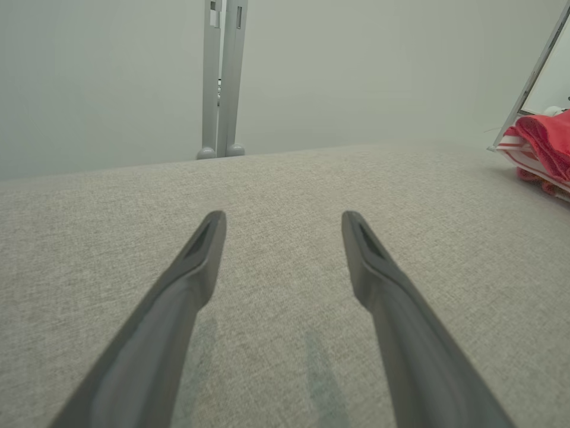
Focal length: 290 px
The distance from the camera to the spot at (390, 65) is 0.736 m.
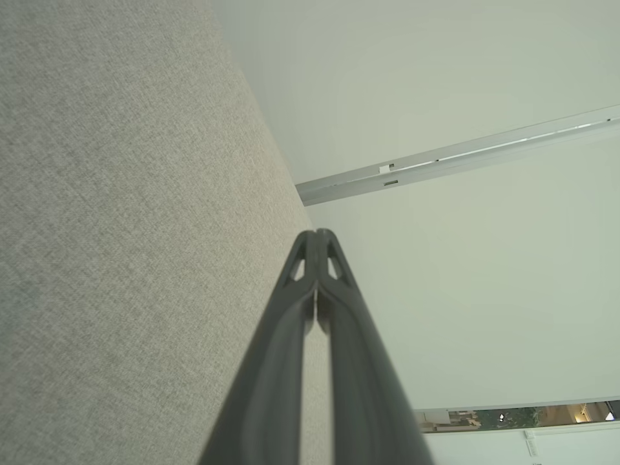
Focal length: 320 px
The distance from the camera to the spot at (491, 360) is 0.930 m.
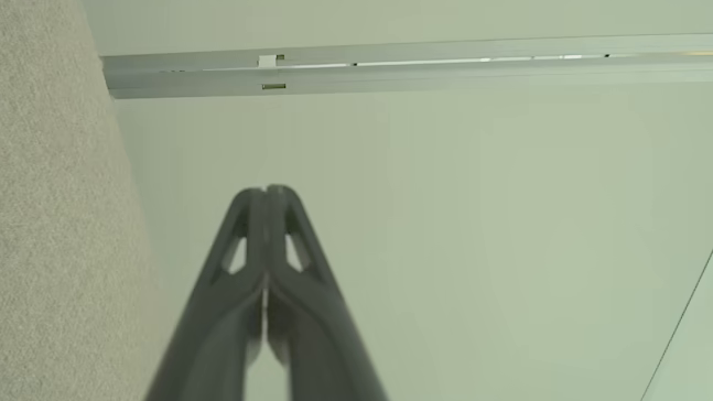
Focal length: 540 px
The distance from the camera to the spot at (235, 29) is 0.696 m.
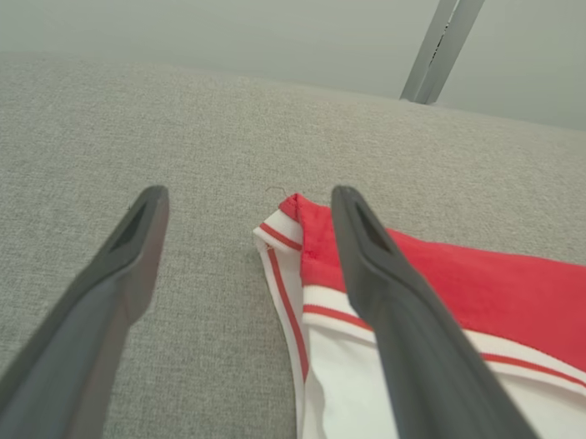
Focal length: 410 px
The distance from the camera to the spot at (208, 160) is 0.286 m.
